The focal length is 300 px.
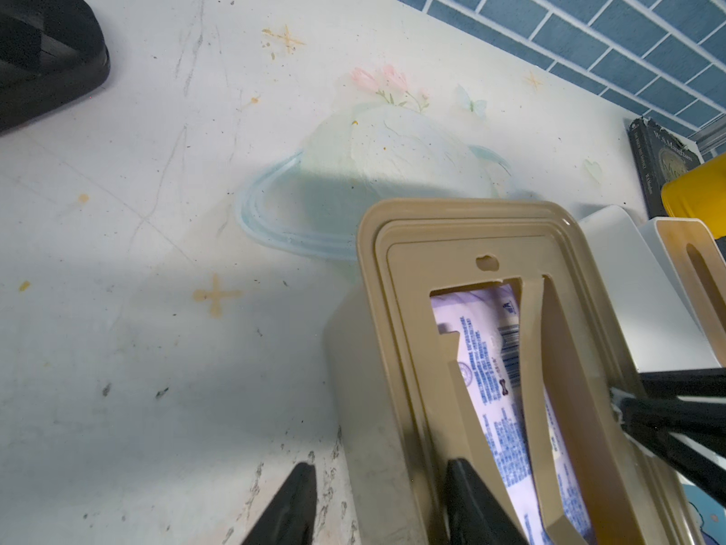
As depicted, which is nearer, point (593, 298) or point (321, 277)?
point (593, 298)

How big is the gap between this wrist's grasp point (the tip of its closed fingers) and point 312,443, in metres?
0.089

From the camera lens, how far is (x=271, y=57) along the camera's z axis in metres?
0.260

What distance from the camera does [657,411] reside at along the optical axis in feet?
0.369

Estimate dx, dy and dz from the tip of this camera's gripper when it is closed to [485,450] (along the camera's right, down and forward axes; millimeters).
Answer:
(37, 2, 9)

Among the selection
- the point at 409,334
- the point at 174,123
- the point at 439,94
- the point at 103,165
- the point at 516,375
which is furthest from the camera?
the point at 439,94

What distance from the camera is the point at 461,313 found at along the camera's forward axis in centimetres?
12.9

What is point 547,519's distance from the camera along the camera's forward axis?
11.5cm

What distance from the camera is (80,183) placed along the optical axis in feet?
0.586

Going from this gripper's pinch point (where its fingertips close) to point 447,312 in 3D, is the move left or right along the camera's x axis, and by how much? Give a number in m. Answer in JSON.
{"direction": "right", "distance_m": 0.030}

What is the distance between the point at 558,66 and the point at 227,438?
59.9 cm

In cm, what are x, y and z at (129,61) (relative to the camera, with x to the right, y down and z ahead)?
(-14.9, -12.7, 21.5)

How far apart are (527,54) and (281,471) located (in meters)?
0.555

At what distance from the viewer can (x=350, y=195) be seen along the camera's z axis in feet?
0.781

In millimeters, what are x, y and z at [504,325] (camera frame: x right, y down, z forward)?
(67, 24, 138)

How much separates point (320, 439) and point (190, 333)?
0.090m

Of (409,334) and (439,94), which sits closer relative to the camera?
(409,334)

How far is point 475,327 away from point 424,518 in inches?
2.84

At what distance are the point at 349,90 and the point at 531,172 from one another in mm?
213

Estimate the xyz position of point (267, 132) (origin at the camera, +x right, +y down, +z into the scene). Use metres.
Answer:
(-0.068, -0.094, 0.233)

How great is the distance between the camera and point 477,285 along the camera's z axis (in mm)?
128

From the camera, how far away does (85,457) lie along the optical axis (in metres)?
0.138

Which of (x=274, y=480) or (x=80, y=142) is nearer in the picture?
(x=274, y=480)

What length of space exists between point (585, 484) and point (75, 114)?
31.9 centimetres

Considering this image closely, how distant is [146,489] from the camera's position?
0.461ft

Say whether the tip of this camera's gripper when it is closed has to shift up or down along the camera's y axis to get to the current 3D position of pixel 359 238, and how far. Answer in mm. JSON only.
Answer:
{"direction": "up", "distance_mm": 67}

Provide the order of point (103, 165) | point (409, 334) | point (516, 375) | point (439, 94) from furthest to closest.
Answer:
point (439, 94)
point (103, 165)
point (516, 375)
point (409, 334)
